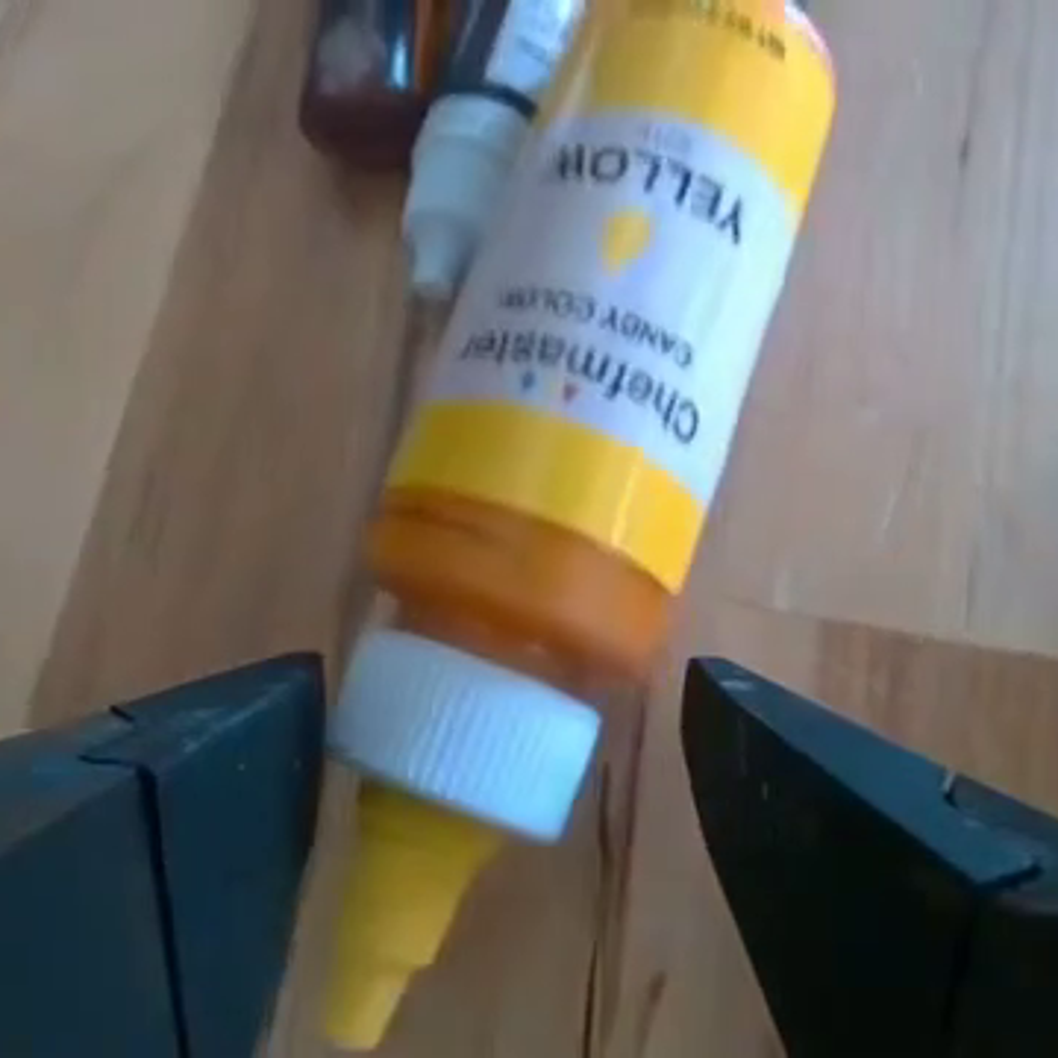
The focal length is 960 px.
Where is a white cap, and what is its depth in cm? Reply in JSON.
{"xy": [451, 724], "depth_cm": 9.1}
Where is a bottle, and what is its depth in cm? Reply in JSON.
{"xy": [556, 471], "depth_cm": 9.4}
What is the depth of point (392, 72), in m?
0.14
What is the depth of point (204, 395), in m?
0.14
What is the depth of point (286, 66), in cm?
16.2
